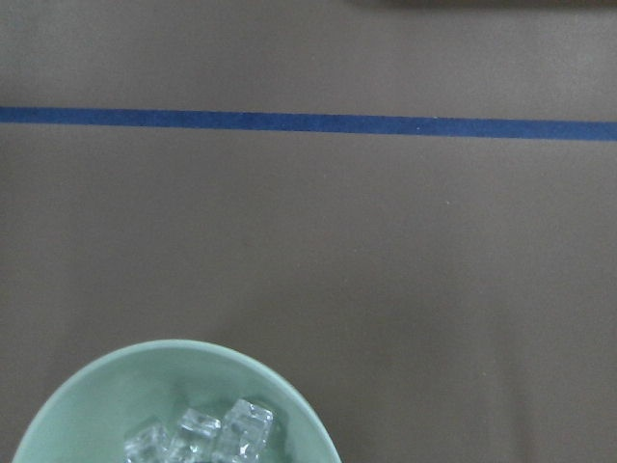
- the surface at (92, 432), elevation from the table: 3.3 cm
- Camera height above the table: 22.5 cm
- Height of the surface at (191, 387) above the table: 2.0 cm
